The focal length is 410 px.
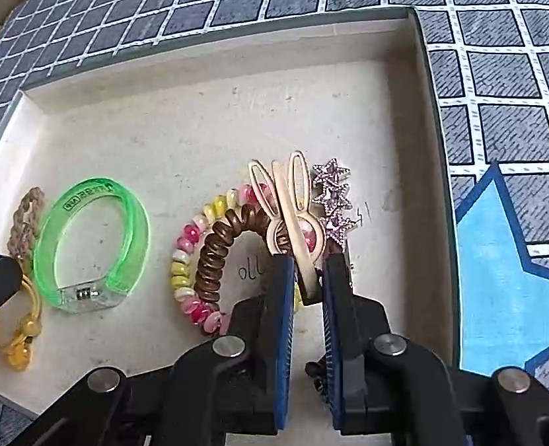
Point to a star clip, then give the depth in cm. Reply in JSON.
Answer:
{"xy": [335, 200], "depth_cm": 16.9}

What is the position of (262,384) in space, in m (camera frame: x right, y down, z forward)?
(-0.003, 0.033, 0.078)

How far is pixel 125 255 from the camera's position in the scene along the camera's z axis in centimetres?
18.8

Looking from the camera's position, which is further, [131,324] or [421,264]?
[131,324]

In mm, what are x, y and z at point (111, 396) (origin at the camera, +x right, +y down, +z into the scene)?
(-32, 35, 70)

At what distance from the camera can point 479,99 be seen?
0.588 feet

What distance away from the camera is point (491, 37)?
192 millimetres

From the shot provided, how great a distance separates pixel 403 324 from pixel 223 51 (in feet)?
0.562

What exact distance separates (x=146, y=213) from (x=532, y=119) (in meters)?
0.204

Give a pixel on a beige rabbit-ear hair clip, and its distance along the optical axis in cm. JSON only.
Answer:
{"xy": [289, 207], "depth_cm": 14.4}

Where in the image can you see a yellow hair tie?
[17, 332]

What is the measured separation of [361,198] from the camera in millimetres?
176

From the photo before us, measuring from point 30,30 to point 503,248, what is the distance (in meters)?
0.523

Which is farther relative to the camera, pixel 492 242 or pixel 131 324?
pixel 131 324

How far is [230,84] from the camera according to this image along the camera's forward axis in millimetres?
230

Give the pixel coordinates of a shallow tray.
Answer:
[431, 137]

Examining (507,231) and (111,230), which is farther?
(111,230)

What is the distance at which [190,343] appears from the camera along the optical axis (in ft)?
0.571

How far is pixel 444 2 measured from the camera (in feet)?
0.697

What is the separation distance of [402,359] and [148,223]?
160mm

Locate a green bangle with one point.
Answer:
(96,236)

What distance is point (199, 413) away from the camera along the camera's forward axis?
67 mm
